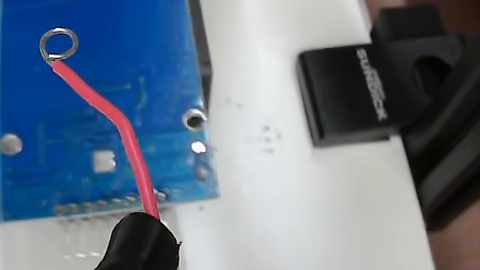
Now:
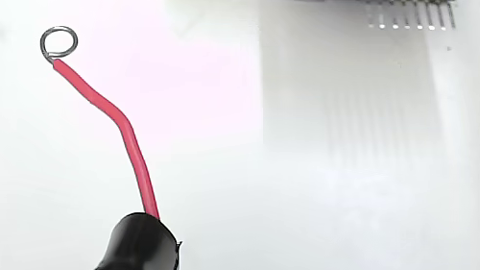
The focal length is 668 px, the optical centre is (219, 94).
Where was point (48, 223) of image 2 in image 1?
out of view
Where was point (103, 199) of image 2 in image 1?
out of view
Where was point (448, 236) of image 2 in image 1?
out of view
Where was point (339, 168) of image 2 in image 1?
out of view
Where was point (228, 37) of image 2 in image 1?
out of view
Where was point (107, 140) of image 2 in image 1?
out of view
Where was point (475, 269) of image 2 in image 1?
out of view
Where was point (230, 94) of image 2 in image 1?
out of view
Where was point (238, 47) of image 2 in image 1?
out of view
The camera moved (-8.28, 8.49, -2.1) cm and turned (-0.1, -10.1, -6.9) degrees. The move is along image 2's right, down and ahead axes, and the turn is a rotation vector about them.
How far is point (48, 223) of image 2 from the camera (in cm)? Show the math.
Match in image 1: out of view, so can't triangulate
Estimated depth ≈ 30.4 cm
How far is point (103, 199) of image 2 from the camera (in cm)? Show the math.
Match in image 1: out of view, so can't triangulate
Estimated depth ≈ 30.9 cm
